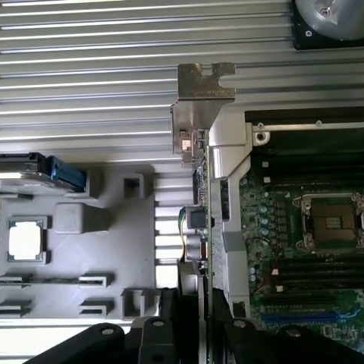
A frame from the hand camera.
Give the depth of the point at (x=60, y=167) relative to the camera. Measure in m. approximately 0.300 m
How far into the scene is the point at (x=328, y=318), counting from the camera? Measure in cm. approximately 37.7 cm
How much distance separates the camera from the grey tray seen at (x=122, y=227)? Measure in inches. approximately 16.0 in
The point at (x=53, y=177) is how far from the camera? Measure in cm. approximately 28.5 cm
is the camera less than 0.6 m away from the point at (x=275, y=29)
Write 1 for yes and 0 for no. 1
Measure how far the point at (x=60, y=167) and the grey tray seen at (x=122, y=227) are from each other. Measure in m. approximately 0.138 m
